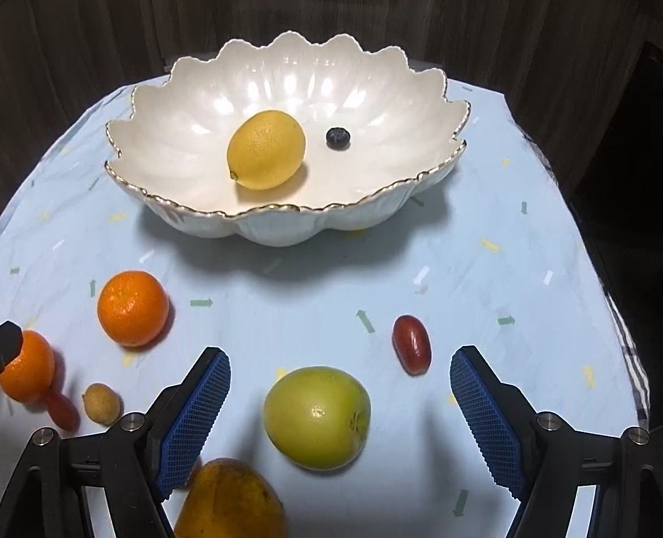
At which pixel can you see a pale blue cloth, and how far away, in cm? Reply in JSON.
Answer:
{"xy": [279, 286], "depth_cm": 21.3}

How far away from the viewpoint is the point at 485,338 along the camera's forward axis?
190 mm

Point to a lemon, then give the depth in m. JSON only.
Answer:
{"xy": [266, 150], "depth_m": 0.217}

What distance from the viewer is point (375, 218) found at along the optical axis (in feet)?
0.635

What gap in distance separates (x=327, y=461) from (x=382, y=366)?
0.068 metres

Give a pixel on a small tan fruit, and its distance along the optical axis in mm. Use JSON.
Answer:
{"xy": [102, 401], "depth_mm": 145}

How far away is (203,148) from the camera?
284 mm

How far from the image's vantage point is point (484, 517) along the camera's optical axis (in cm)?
12.9

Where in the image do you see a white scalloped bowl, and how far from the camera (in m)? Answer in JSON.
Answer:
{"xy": [166, 135], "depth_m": 0.268}

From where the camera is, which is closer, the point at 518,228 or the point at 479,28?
the point at 518,228

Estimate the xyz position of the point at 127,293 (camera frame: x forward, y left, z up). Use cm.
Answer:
(16.8, 11.2, -1.5)

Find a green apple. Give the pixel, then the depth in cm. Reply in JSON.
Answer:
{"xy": [316, 416], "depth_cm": 12.8}

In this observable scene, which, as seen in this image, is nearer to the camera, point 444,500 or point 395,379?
point 444,500

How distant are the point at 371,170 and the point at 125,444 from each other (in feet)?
0.826

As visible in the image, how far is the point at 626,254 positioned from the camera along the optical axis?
0.500m

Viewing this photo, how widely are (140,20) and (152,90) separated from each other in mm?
477

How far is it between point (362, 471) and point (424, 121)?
258 mm

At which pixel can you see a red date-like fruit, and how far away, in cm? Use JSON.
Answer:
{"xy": [412, 343], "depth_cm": 17.7}

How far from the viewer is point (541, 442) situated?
64 mm

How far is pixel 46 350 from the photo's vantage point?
153mm

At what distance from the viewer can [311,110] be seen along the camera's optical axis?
0.321 metres

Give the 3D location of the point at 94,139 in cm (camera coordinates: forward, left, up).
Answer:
(30.6, 27.0, 14.4)

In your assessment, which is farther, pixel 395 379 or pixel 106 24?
pixel 106 24
